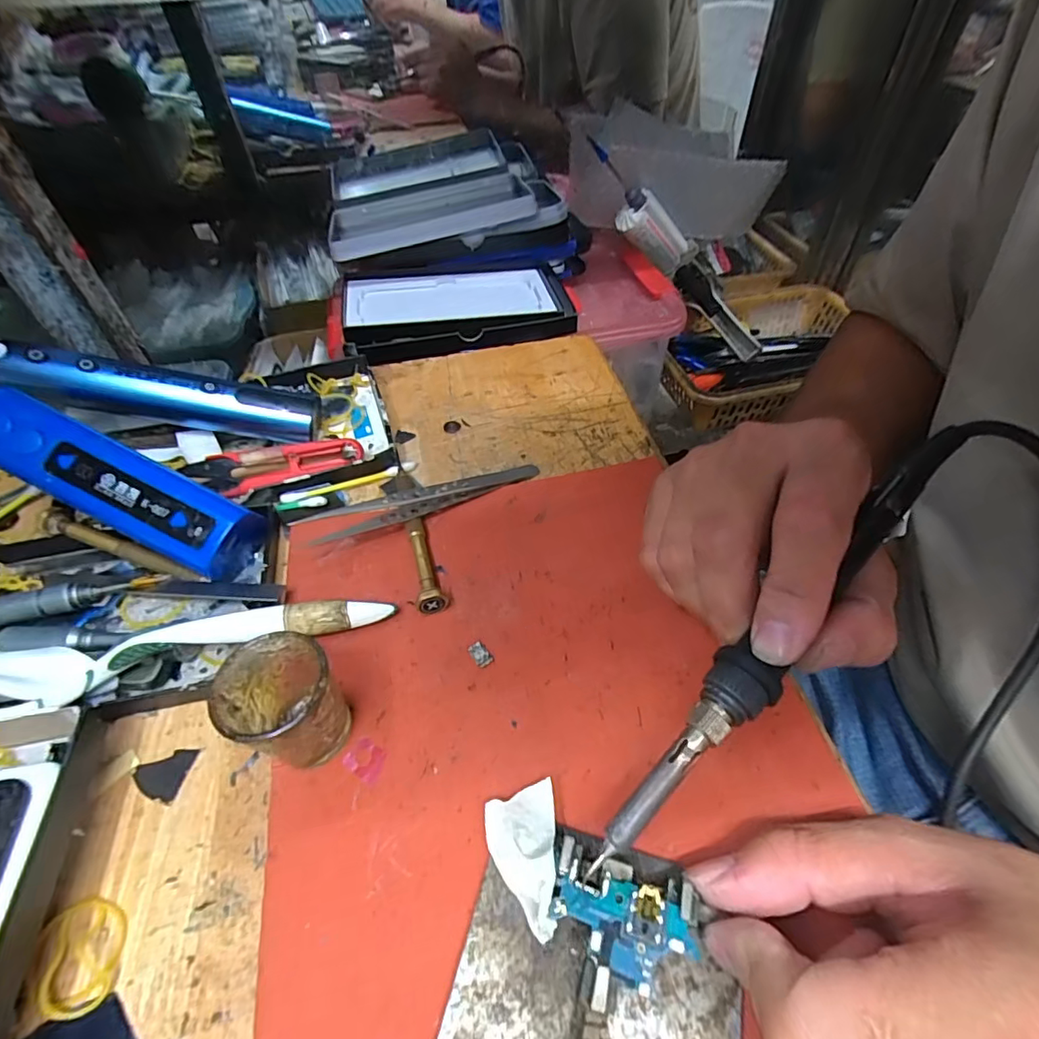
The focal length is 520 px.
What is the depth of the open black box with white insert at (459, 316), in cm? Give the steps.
Opposite edges: (341, 324), (573, 309)
Physical size ≈ 19.9 cm
Size in pixels = √((573 − 341)² + (324 − 309)²) = 232 px
Distance from the camera = focal length × physical size ÷ size in pixels = 520 × 19.9 ÷ 232 = 44.6 cm
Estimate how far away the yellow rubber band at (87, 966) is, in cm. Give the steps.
Opposite edges: (93, 896), (70, 1022)
Physical size ≈ 4.0 cm
Size in pixels = √((93 − 70)² + (1022 − 896)²) = 128 px
Distance from the camera = focal length × physical size ÷ size in pixels = 520 × 4.0 ÷ 128 = 16.2 cm
